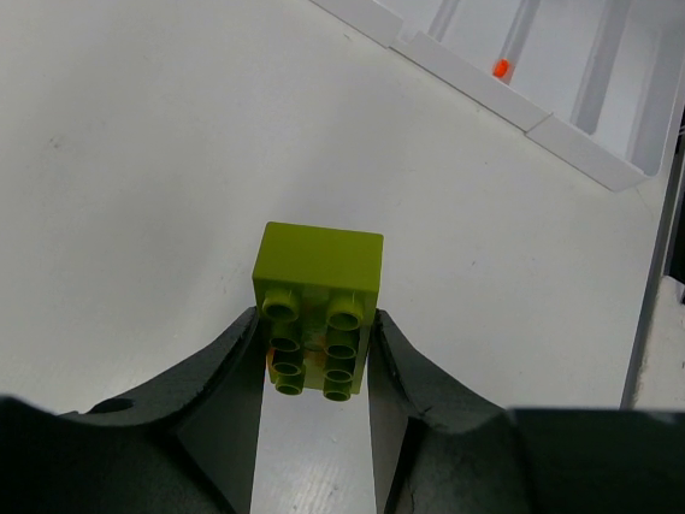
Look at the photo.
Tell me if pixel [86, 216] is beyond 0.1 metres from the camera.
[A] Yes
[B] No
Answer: [A]
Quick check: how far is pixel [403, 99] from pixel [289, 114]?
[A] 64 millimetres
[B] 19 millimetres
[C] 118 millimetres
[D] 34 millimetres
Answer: [C]
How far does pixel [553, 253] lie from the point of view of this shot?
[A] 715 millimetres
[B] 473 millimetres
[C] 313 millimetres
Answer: [B]
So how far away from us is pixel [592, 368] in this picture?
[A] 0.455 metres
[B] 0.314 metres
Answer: [A]
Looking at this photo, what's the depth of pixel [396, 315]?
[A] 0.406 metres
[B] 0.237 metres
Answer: [A]
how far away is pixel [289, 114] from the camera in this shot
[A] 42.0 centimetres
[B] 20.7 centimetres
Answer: [A]
